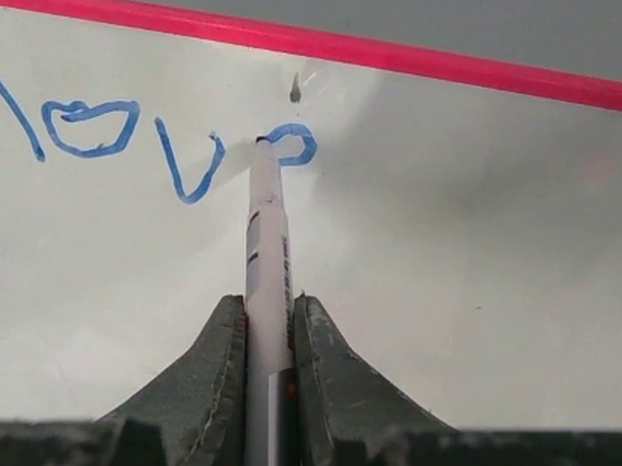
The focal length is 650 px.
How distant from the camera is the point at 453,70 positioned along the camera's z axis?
0.161 meters

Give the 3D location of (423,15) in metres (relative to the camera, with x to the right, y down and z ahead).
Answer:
(0.069, -0.135, 0.408)

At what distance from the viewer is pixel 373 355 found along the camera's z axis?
0.770 feet

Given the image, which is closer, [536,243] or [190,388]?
[190,388]

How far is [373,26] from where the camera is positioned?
0.408 metres

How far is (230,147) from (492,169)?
7.3 cm

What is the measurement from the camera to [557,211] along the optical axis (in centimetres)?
18.3

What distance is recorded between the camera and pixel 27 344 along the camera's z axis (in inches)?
10.41

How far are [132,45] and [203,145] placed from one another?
1.33 inches

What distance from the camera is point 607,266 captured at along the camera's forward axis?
0.193 m

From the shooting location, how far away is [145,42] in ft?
0.554

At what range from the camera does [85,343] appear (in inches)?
10.16

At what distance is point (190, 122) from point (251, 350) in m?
0.086

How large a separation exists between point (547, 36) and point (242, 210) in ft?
0.938

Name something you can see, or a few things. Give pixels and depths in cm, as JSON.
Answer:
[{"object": "marker", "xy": [266, 225], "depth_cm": 15.4}]

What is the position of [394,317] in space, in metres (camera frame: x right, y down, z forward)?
(0.028, 0.028, 0.221)

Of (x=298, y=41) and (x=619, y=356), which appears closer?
(x=298, y=41)

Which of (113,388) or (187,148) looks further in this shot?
(113,388)
